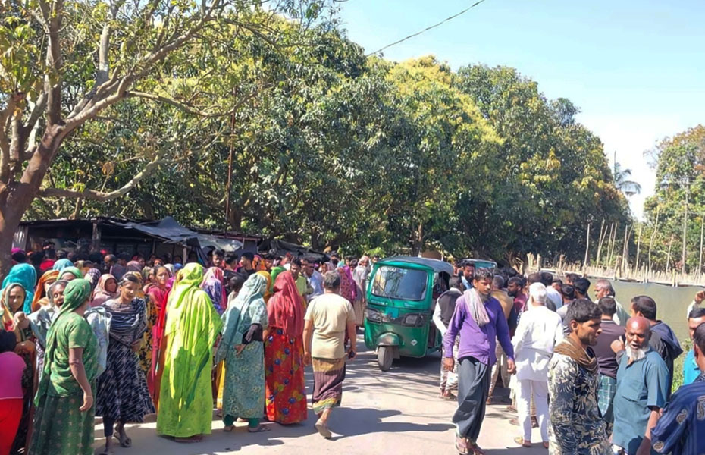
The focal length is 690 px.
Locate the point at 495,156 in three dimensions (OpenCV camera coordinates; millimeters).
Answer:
(6701, -3324, 32156)

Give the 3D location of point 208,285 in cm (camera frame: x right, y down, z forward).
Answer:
(-172, 70, 822)

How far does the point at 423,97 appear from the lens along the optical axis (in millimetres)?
27109

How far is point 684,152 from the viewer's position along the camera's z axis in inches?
1463

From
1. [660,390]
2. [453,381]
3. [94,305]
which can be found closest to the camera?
[660,390]

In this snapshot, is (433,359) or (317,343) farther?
(433,359)

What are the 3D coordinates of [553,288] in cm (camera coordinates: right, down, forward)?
(295, 90, 1010)

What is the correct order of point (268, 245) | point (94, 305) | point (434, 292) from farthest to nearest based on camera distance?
1. point (268, 245)
2. point (434, 292)
3. point (94, 305)

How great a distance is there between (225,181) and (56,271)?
1484cm

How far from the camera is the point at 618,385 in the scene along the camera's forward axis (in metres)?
5.41

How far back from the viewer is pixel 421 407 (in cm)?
906

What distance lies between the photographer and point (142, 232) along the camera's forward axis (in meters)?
16.4

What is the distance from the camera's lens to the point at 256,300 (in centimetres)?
734

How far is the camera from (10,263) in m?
10.9

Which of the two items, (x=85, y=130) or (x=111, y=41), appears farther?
(x=85, y=130)

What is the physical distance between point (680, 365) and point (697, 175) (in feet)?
84.5

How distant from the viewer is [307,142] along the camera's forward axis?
779 inches

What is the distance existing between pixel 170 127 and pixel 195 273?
12153 mm

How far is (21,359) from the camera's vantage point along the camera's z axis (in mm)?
5359

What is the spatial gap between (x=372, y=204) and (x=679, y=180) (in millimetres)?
21109

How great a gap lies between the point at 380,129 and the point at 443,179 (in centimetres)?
431

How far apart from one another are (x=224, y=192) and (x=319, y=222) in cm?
326

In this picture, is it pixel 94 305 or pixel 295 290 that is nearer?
pixel 94 305
